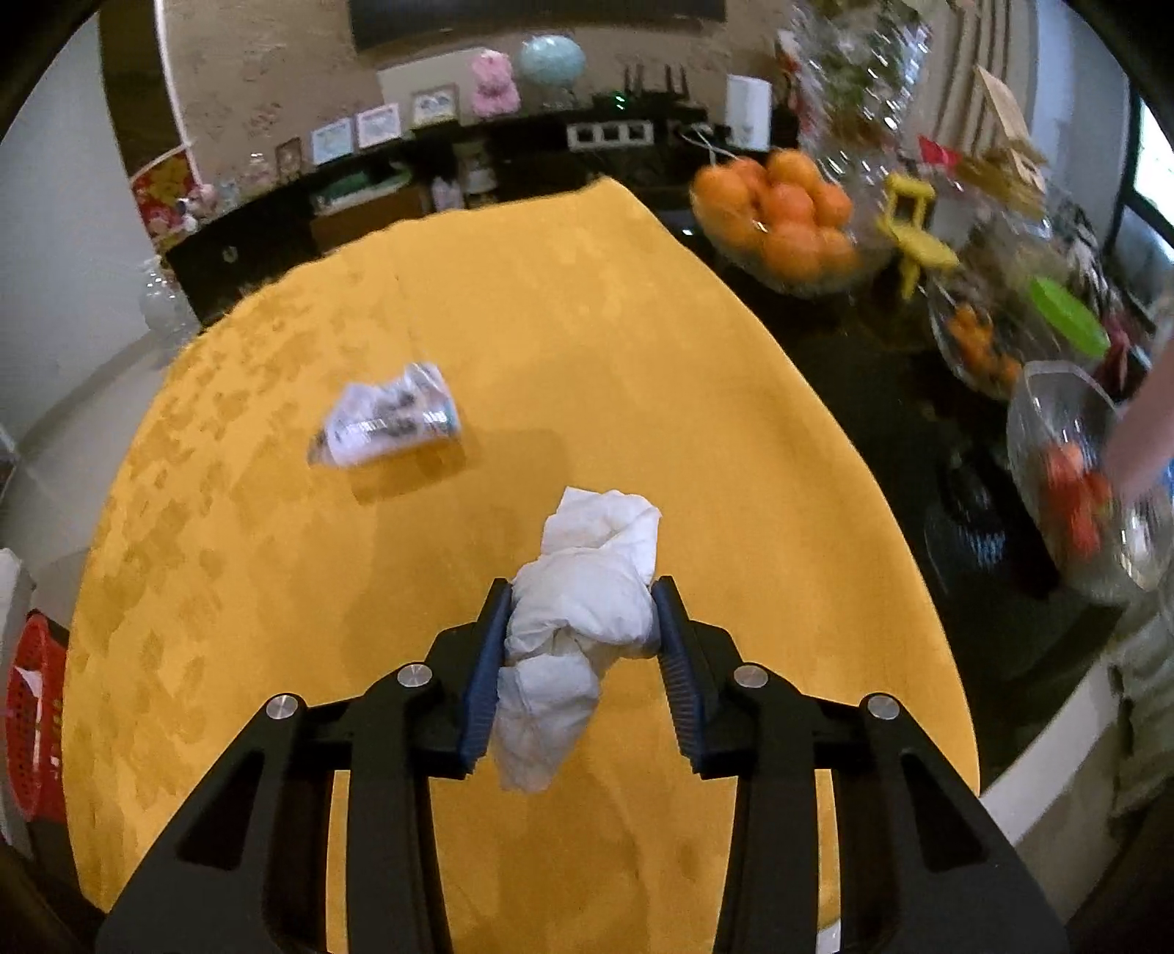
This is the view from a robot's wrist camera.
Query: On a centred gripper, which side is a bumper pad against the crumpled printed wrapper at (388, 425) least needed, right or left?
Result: right
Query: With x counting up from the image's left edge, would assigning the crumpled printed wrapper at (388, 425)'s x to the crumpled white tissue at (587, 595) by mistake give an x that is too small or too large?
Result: too small
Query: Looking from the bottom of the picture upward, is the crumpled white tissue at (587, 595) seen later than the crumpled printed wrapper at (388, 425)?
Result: no
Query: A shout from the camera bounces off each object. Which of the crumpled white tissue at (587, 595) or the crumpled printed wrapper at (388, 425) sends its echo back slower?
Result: the crumpled printed wrapper
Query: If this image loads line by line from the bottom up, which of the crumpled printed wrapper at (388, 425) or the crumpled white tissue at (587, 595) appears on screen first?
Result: the crumpled white tissue
